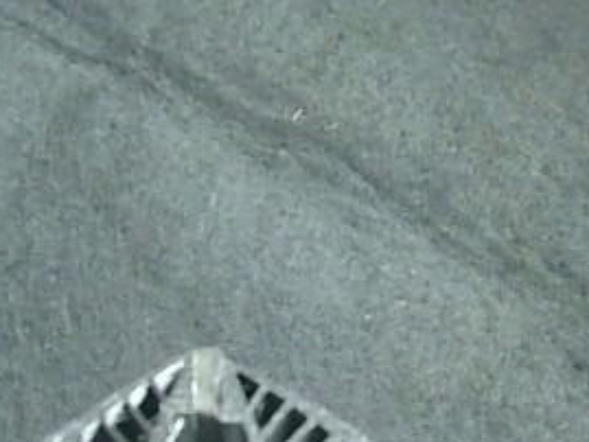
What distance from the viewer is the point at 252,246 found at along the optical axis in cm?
21.9

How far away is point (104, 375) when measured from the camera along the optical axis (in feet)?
0.652

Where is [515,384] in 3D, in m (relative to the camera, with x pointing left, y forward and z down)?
(-0.049, 0.215, 0.036)

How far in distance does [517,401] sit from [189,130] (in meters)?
0.097

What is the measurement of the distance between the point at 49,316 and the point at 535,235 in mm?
114

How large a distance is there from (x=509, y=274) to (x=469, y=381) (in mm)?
29

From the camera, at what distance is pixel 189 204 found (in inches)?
8.73

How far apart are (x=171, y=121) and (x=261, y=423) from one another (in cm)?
12.6

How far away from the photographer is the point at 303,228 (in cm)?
22.3

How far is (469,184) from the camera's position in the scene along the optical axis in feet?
0.783

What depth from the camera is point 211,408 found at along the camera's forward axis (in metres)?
0.119

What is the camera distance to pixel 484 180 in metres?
0.240

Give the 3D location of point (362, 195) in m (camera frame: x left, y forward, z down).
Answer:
(-0.016, 0.231, -0.006)

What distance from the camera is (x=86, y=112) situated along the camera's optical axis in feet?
0.750

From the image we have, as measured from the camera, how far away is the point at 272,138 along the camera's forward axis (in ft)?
0.771

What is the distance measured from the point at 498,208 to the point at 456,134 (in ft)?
0.073

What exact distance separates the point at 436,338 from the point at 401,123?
0.188 feet

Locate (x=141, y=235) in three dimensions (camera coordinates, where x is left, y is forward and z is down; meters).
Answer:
(0.033, 0.216, 0.003)
